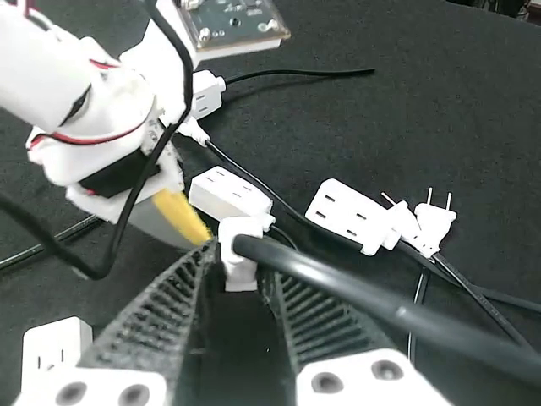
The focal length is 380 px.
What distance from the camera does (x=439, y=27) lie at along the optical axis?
14.04 inches

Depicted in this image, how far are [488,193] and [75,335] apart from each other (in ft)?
0.89

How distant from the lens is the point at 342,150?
0.29 m

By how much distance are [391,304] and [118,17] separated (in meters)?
0.39

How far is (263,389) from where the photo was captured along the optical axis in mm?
206

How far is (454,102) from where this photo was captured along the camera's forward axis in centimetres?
30.8

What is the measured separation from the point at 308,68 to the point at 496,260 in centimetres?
20.7

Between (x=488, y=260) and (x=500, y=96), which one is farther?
(x=500, y=96)

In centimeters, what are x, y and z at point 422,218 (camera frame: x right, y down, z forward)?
(10.1, 1.4, 24.8)

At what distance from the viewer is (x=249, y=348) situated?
0.711ft

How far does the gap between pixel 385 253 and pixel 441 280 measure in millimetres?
36

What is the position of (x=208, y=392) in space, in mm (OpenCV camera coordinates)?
(-31, 104, 206)

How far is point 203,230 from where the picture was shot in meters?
0.22

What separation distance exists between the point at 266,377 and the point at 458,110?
244 mm

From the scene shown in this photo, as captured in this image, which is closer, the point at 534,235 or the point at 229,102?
the point at 534,235

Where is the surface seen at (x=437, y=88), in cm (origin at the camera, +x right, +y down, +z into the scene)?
(14.1, -8.9, 31.7)

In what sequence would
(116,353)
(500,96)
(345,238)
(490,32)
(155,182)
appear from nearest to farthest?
(116,353)
(155,182)
(345,238)
(500,96)
(490,32)

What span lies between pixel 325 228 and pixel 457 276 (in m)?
0.08

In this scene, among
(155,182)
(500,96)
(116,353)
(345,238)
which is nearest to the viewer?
(116,353)

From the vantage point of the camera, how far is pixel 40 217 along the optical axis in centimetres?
26.3

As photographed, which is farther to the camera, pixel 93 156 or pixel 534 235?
pixel 534 235

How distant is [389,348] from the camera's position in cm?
8.5

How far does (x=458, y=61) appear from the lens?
333mm
